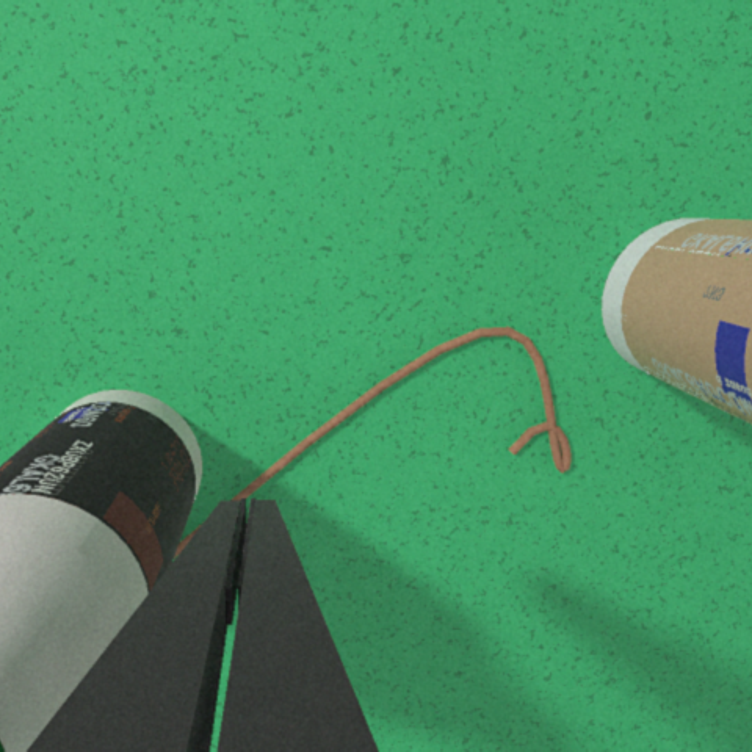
the bottle near column 24, row 583 lateral offset from jaws (centimeters): 4.3 left
distance, fingertips to the surface at column 442, row 459 (centimeters): 11.8
end effector tip to the surface at column 163, row 453 distance (centimeters): 6.7
